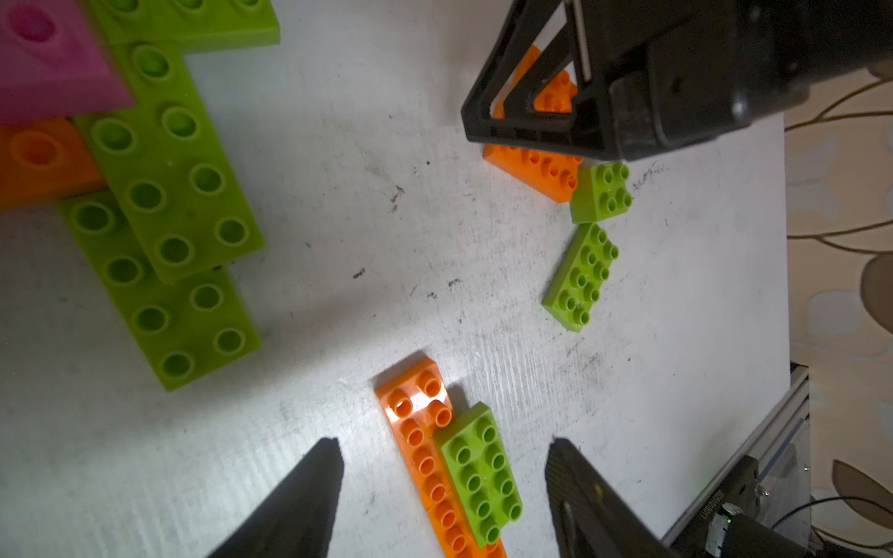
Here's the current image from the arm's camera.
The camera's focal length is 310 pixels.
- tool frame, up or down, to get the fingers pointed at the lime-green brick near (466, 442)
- down
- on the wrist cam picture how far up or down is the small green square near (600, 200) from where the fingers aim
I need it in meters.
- 0.041 m up
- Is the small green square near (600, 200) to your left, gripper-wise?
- no
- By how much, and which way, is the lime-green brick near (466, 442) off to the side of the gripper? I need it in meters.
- 0.011 m right
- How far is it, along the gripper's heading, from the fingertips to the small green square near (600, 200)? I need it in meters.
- 0.129 m
